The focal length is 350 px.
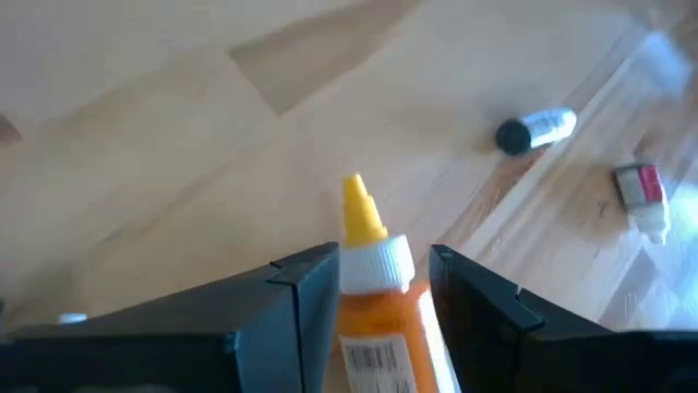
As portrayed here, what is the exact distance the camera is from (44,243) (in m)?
0.106

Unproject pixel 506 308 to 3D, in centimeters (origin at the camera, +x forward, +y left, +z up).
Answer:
(6.6, -2.8, -2.0)

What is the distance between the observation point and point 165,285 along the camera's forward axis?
0.117 m

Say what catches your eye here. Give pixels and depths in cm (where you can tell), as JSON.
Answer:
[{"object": "yellow-capped orange food coloring bottle", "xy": [371, 272]}, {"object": "wooden table", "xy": [164, 164], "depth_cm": 12.2}]

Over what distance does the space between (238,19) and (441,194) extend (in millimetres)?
113

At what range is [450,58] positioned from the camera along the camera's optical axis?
17.8 cm

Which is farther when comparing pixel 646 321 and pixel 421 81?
pixel 646 321

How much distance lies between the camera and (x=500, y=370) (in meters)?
0.065

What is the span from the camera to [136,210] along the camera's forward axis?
0.384 feet

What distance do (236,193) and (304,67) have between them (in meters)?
0.060

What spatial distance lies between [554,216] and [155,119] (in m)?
0.193

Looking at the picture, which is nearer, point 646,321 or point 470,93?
point 470,93

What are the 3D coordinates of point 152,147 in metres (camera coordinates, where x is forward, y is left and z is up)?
(0.121, 0.070, 0.017)

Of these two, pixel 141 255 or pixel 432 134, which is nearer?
pixel 141 255

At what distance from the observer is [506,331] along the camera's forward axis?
0.203ft

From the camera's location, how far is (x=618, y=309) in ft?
0.651

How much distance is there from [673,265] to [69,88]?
325 mm

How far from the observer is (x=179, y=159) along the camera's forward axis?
0.124 meters
